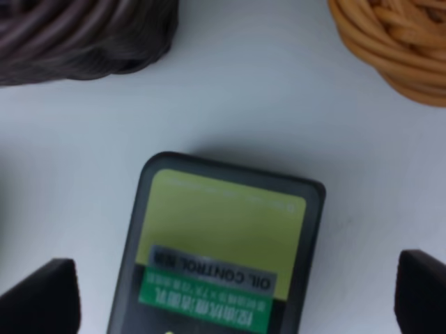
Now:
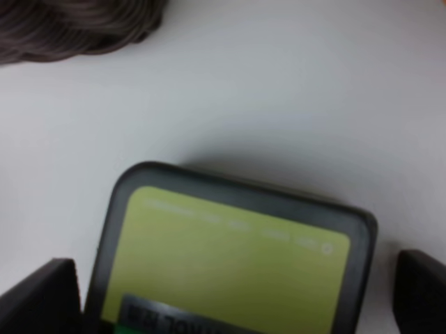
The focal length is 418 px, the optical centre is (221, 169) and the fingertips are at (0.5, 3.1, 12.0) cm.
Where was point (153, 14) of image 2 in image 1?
[166, 41]
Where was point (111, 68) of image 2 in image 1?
[135, 83]
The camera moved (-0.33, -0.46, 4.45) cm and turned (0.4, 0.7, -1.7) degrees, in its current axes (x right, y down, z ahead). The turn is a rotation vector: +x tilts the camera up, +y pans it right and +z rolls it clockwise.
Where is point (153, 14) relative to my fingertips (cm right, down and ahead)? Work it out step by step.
Match in image 1: (166, 41)
Lens distortion: small
Without the rotation = (166, 41) rotated by (-0.4, -0.7, 1.7) degrees = (165, 42)
Parallax in y = 42 - 14 = 28 px
Pixels from centre = 42 - 169 = -127 px
Depth = (focal length * move down - pixels from centre * move ahead) / parallax = (418 * (-0.46) - (-127) * 4.45) / 28 = (-192.28 - (-565.15)) / 28 = 372.87 / 28 = 13.3 cm
Right of the camera = (x - centre x) * depth / focal length = (153 - 221) * 13.3 / 418 = -2.2 cm
Down from the camera = (y - centre y) * depth / focal length = (14 - 169) * 13.3 / 418 = -4.9 cm
Offset = (right, down, depth) - fingertips = (-2.2, -4.9, 13.3) - (0.5, 3.1, 12.0) = (-2.7, -8.0, 1.3) cm
Would closing now pinch that exact spot? no
